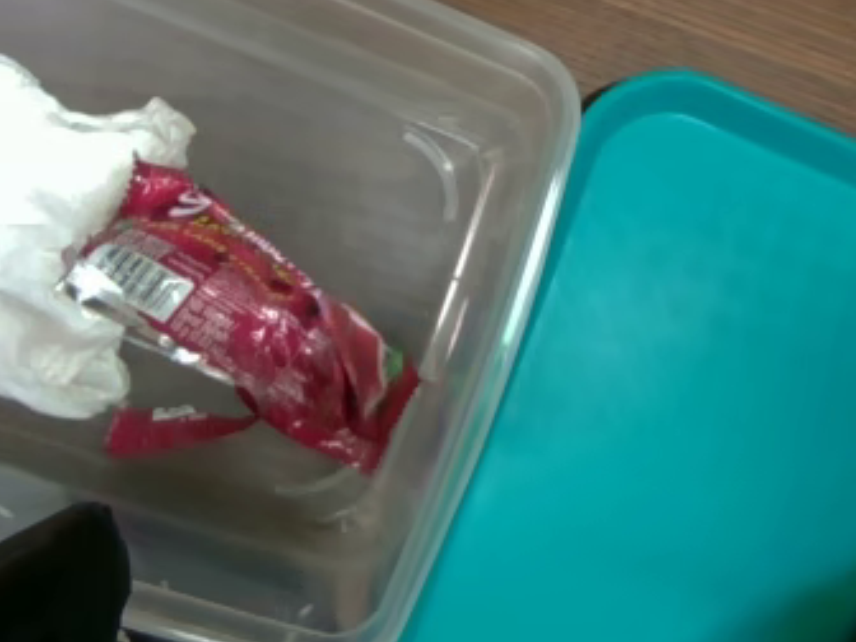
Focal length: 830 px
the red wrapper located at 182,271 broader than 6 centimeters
No.
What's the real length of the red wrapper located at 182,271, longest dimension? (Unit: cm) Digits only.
12.0
